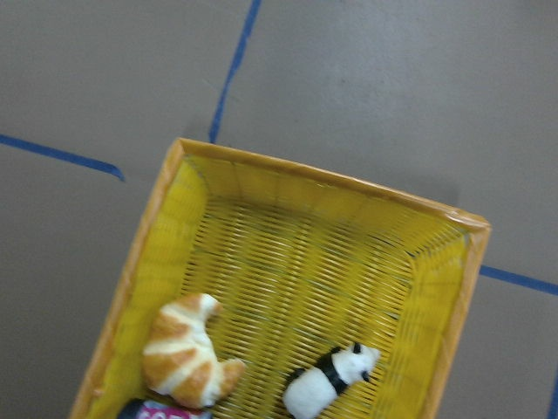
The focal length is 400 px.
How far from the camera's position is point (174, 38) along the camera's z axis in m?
0.439

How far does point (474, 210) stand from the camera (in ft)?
1.342

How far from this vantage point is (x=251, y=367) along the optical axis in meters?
0.385

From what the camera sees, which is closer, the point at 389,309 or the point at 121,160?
the point at 389,309

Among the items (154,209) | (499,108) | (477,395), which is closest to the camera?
(154,209)

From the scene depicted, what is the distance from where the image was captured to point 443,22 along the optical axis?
0.434m

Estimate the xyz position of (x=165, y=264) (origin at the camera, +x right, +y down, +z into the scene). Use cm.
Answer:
(-10.5, 5.2, 36.9)

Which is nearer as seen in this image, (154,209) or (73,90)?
(154,209)

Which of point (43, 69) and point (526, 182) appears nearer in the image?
point (526, 182)

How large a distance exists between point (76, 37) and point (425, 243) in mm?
427

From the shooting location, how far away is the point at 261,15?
0.440 m

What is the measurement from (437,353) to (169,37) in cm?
41.0

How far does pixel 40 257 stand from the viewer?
415mm

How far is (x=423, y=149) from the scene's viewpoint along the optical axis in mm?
418

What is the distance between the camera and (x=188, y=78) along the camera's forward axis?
0.434 metres

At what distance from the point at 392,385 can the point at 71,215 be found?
36.1cm

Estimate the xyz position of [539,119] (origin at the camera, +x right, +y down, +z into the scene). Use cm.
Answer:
(27.0, -9.3, 41.9)

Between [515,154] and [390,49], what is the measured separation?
0.171 meters

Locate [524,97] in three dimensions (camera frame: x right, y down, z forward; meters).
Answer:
(0.256, -0.116, 0.422)

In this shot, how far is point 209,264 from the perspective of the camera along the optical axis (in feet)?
1.299

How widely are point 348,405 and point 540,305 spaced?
212 mm

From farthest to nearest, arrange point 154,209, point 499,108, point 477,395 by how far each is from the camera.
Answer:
point 499,108 → point 477,395 → point 154,209

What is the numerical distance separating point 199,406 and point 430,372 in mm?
200
